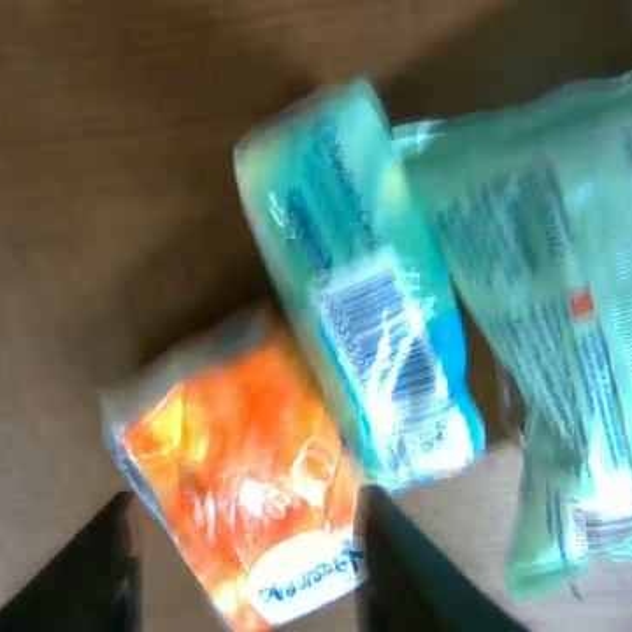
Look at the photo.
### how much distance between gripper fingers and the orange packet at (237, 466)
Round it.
The orange packet at (237, 466) is 0.04m away.

